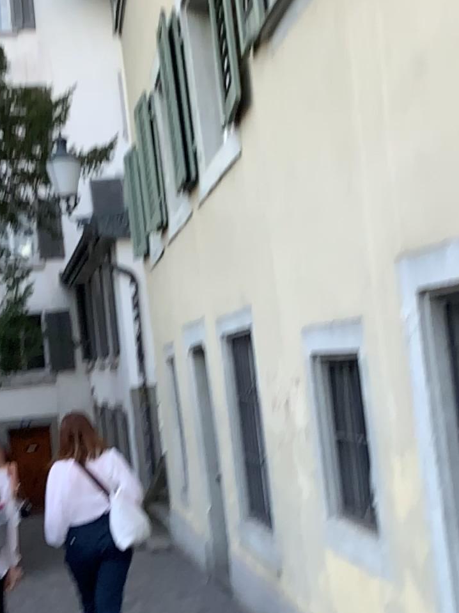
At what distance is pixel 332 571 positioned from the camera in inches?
188

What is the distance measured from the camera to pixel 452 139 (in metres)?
2.84

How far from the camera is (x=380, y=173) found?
3.48 meters

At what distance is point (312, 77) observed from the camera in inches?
168

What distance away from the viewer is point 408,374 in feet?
11.2

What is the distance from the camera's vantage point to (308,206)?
179 inches

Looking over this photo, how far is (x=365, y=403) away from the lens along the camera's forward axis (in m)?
3.95
